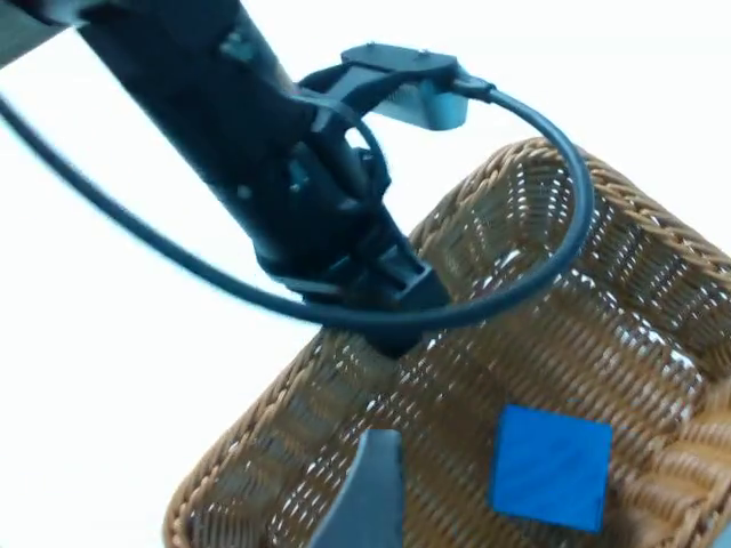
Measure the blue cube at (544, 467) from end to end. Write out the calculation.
Actual span ≈ 5.0 cm
Edges: (493, 457), (606, 479)
Span in the image = √((606 - 493)² + (479 - 457)²) = 115 px
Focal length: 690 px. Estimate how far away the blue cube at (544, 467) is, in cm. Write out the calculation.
Depth = focal length × actual span / span in the image = 690 × 5.0 / 115 = 30.0 cm
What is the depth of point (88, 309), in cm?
52.4
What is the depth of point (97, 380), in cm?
49.5
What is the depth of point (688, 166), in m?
0.516
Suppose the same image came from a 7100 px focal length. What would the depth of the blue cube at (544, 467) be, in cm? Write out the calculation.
Depth = focal length × actual span / span in the image = 7100 × 5.0 / 115 = 308.7 cm
